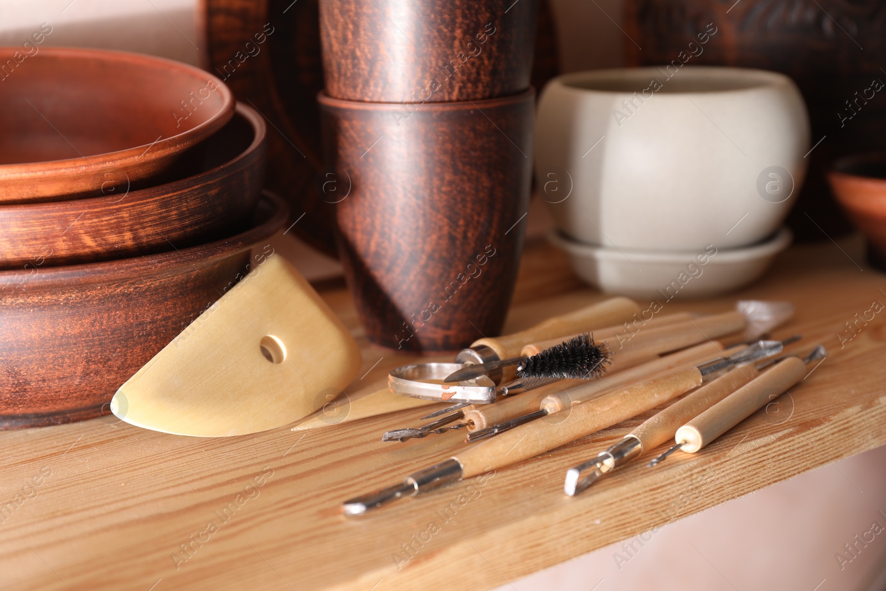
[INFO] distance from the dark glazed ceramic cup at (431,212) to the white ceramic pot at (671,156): 0.125m
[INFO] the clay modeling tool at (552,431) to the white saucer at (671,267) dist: 0.167m
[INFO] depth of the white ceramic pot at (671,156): 0.520m
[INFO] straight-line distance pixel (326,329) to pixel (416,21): 0.129m
